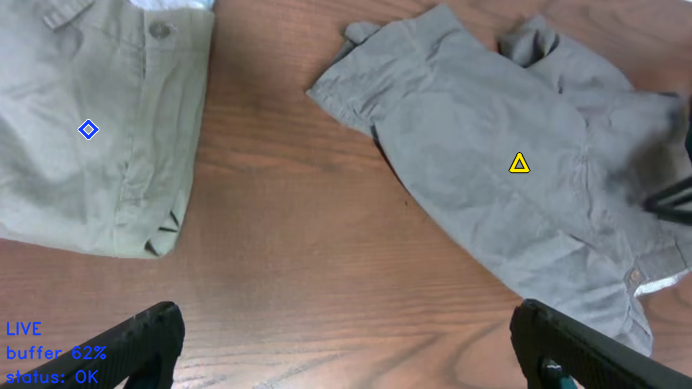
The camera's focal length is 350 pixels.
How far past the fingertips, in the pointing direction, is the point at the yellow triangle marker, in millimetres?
348 mm
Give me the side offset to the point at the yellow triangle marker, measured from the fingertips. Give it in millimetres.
217 mm to the right
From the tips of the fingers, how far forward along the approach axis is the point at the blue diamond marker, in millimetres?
197 mm
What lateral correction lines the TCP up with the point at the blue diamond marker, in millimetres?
205 mm to the left
